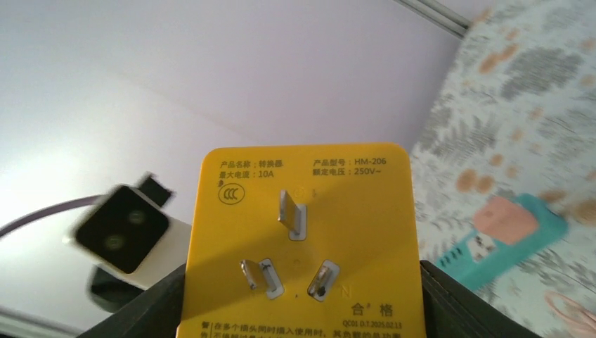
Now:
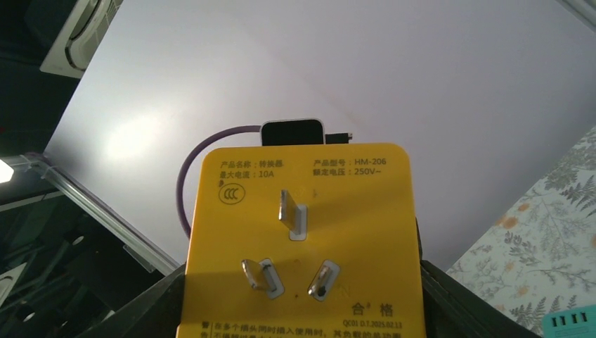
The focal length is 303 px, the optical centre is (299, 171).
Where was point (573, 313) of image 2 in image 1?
[452, 251]
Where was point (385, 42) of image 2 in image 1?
[253, 54]
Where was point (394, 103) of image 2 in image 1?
[278, 109]
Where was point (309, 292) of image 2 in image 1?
moved
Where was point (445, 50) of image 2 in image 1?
[309, 50]
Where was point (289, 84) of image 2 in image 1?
[170, 114]
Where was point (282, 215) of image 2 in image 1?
moved
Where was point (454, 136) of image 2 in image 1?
[339, 126]
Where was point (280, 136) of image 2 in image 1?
moved
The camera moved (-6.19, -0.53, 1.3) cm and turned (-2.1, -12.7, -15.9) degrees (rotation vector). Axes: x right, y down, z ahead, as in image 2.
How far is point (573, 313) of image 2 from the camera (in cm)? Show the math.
Same point in image 1: (452, 251)
Lens distortion: small
Corrected for the turn = (452, 251) rotated by (2.1, 12.7, 15.9) degrees = (513, 304)
Shift in x = 513 − 573 = -60 px
Pixels from centre = 513 − 299 = 214 px
Depth = (focal length × move right − pixels from centre × move ahead) ÷ shift = (303 × (-6.19) − 214 × 1.3) ÷ (-60) = (-1875.57 − 278.2) ÷ (-60) = -2153.77 ÷ (-60) = 35.9 cm
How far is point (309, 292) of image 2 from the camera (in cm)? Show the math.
Same point in image 1: it moved, so can't triangulate
Depth ≈ 7.7 cm
